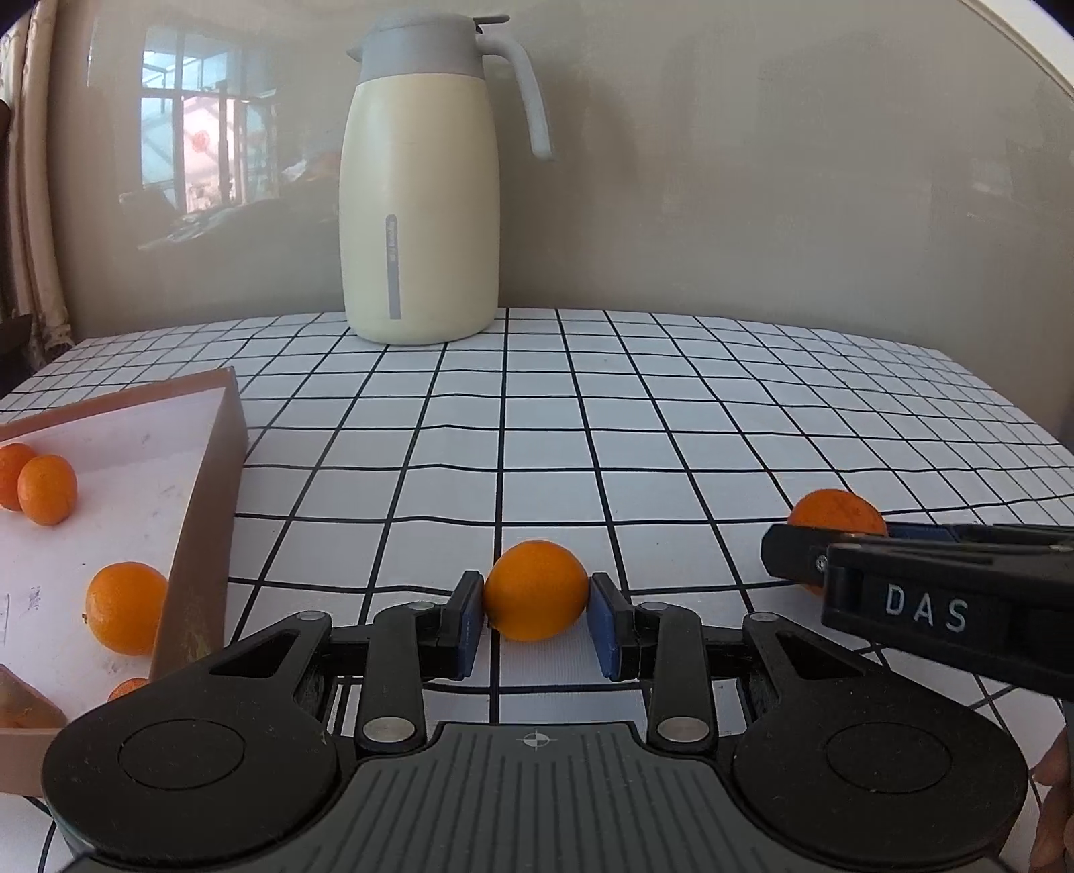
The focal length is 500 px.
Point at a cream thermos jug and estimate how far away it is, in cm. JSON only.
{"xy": [419, 174], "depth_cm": 30.9}
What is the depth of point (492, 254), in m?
0.382
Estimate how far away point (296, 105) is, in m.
0.370
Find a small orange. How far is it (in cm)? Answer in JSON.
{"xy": [538, 586], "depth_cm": 14.0}
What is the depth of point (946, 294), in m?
0.480
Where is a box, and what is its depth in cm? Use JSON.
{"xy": [158, 456], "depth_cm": 22.6}
